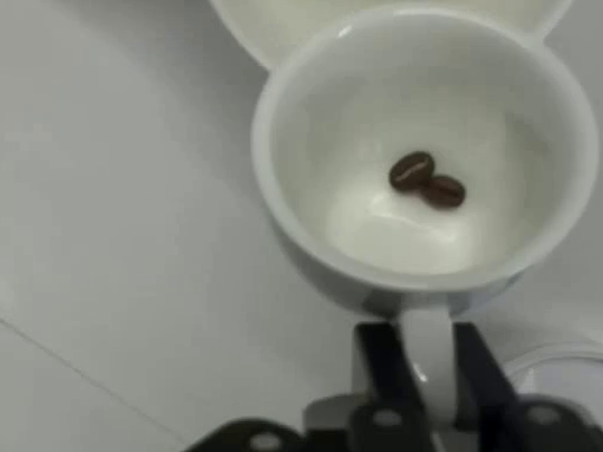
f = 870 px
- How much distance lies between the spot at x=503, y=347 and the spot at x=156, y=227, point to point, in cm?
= 15.6
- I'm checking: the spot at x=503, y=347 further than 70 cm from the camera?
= no
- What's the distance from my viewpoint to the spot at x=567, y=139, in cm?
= 16.5
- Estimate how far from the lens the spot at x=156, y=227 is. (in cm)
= 36.9
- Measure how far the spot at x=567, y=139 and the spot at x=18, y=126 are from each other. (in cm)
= 25.6
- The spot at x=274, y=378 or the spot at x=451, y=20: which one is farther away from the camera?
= spot at x=274, y=378
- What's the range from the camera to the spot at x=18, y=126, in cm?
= 35.7
